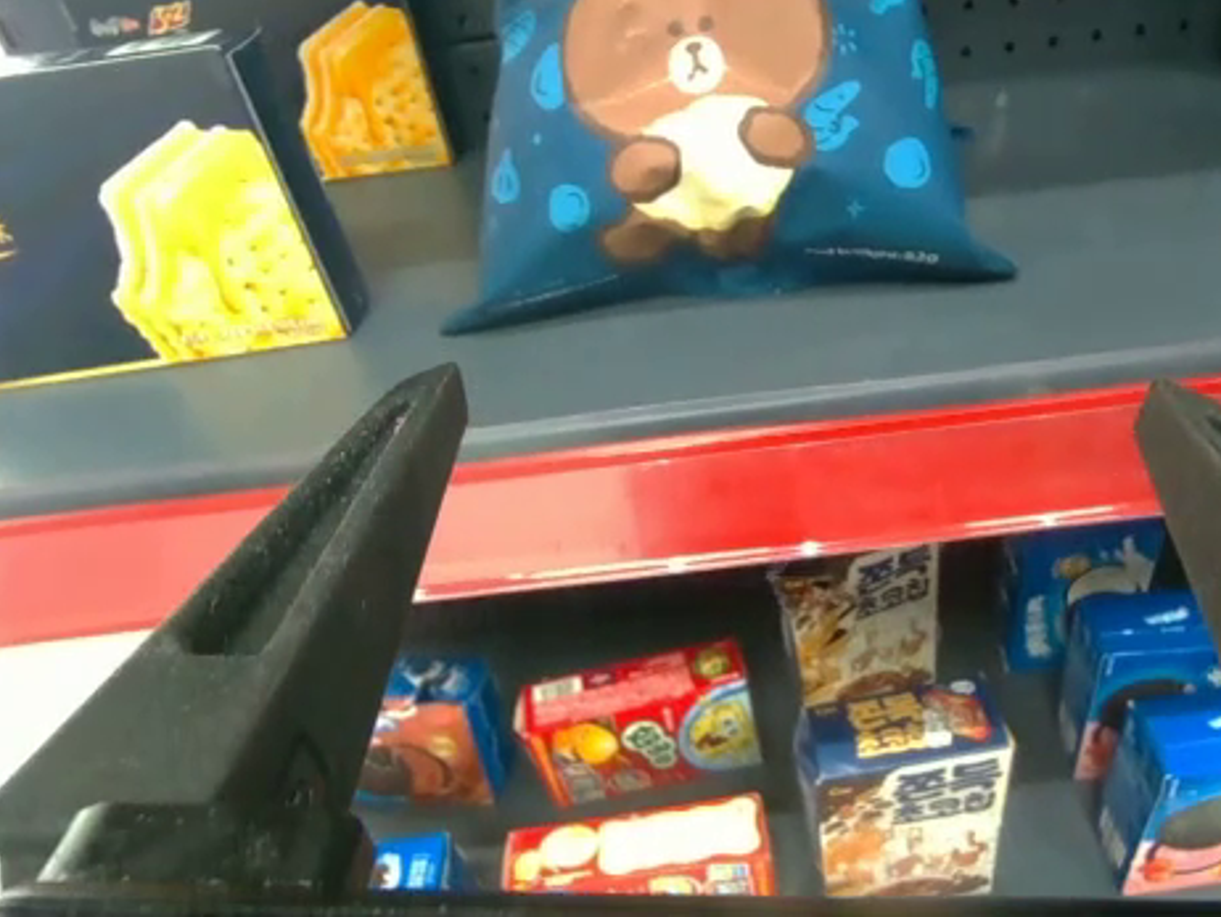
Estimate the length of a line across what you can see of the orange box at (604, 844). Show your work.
Real size ≈ 15.7 cm
Edges: (506, 844), (770, 844)
Apparent size = 770 − 506 = 264 px
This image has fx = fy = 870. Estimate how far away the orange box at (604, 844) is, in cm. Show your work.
Distance = focal length × real size ÷ apparent size = 870 × 15.7 ÷ 264 = 51.7 cm
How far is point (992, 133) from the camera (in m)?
0.430
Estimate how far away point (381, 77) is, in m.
0.444
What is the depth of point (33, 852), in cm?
6.3
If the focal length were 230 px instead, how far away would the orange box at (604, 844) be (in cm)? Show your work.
Distance = focal length × real size ÷ apparent size = 230 × 15.7 ÷ 264 = 13.7 cm
